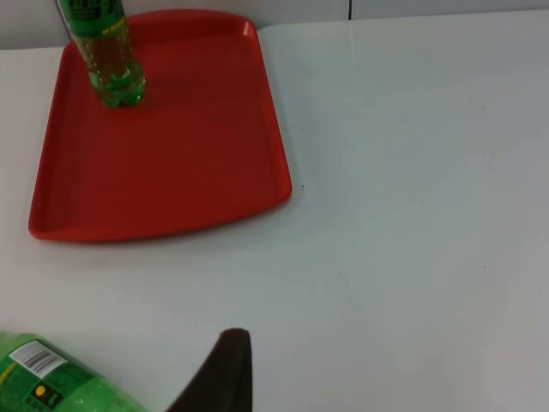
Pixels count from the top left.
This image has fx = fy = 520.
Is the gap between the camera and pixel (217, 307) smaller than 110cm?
yes
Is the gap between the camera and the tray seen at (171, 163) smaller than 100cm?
yes
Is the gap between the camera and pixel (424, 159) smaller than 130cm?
yes
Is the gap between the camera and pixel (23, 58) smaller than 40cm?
no
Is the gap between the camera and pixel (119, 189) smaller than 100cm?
yes
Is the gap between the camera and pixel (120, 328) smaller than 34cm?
no
